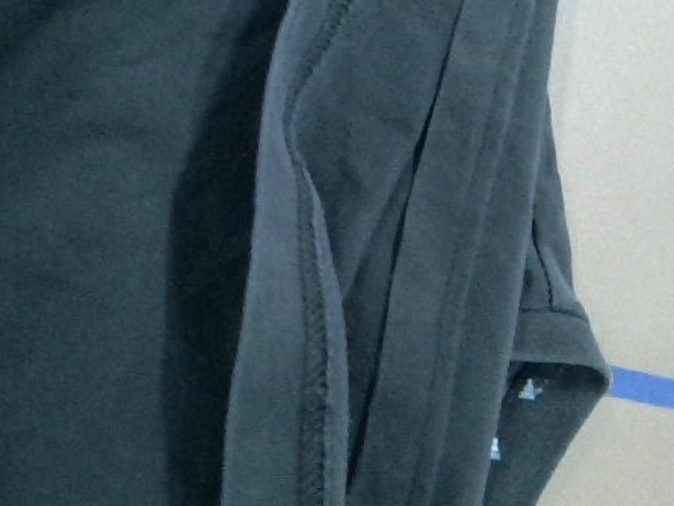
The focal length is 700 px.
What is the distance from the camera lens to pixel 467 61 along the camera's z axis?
20.6cm

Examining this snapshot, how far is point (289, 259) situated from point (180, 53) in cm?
5.9

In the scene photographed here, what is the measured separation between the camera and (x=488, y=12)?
0.213m

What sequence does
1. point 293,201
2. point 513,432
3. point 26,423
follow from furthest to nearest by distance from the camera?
point 513,432, point 293,201, point 26,423

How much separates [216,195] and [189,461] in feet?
0.212

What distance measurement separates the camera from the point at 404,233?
0.187 metres

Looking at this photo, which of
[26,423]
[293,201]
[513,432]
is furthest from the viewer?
[513,432]

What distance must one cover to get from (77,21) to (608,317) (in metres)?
0.179

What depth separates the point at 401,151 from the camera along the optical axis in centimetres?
19.2

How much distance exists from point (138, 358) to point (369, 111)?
89 mm

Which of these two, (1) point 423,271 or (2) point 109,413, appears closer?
(2) point 109,413

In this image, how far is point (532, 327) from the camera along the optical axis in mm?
195

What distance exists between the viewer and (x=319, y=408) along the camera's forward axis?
157 millimetres

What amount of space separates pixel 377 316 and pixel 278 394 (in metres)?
0.036

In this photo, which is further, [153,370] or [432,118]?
[432,118]

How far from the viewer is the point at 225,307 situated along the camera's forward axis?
17.0 centimetres

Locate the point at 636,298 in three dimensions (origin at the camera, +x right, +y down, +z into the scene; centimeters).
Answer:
(10.0, 1.5, 23.4)

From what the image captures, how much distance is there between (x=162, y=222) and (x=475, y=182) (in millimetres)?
86

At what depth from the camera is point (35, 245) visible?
0.515 ft

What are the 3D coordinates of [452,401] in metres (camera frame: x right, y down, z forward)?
(0.030, 0.039, 0.181)

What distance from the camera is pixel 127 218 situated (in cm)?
16.5

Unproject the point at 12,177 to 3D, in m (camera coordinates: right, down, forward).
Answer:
(-0.073, -0.017, 0.158)

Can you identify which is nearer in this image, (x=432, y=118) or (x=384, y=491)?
(x=384, y=491)
